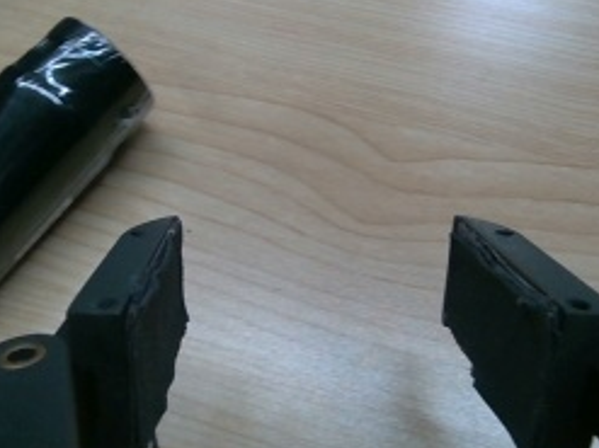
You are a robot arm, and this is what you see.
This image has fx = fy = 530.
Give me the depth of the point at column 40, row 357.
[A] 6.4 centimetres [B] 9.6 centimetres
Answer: [A]
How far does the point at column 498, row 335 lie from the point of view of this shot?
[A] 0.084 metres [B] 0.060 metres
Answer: [A]
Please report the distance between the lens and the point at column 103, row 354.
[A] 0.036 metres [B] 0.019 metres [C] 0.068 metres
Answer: [C]
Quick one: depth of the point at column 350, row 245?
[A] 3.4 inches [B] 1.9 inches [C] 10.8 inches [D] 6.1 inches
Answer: [D]
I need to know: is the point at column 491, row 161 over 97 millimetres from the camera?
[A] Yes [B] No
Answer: [A]
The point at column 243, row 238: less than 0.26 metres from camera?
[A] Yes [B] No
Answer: [A]
